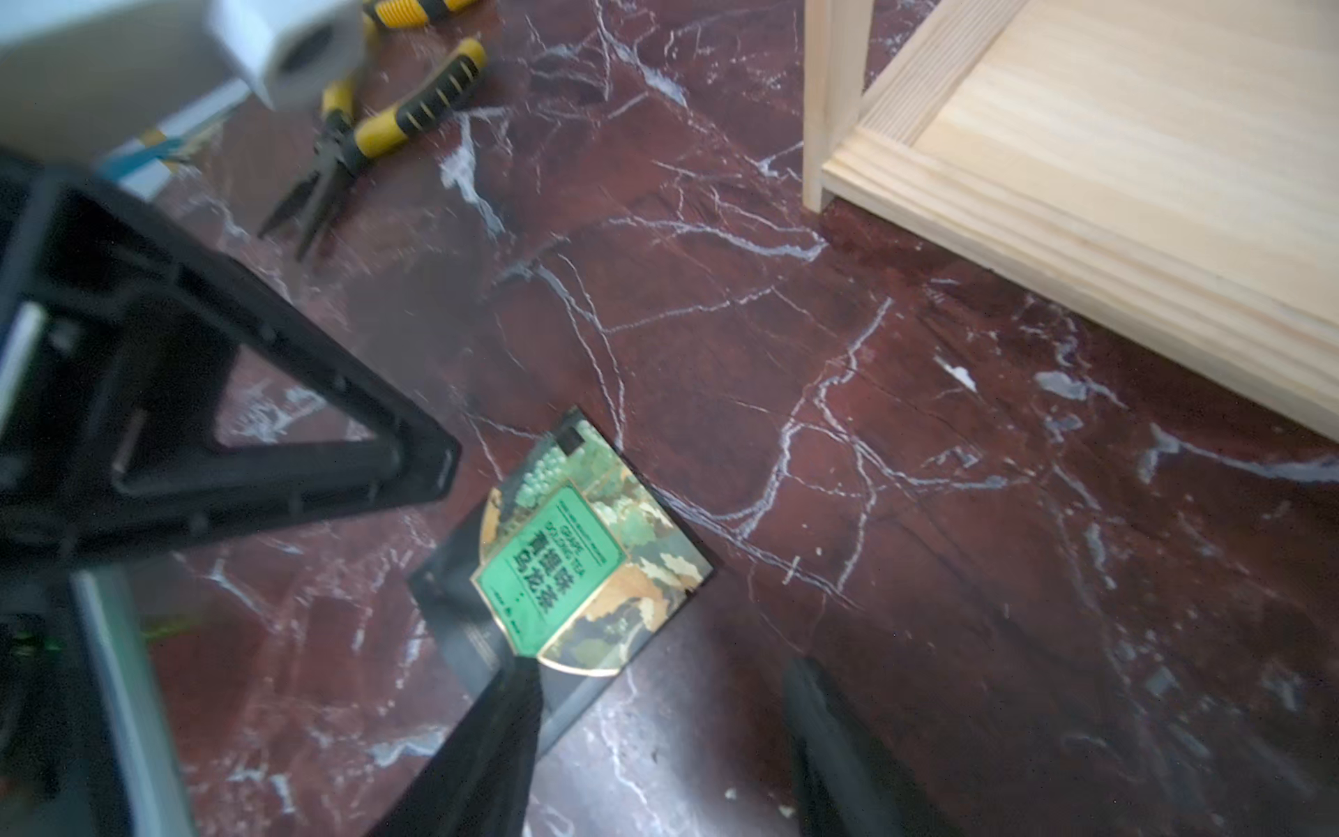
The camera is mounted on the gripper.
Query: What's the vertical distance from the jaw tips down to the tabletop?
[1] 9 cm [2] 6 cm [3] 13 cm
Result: [2] 6 cm
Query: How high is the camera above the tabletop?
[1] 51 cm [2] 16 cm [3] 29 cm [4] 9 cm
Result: [2] 16 cm
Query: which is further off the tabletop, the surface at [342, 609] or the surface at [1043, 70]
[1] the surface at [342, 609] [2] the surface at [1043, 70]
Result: [2] the surface at [1043, 70]
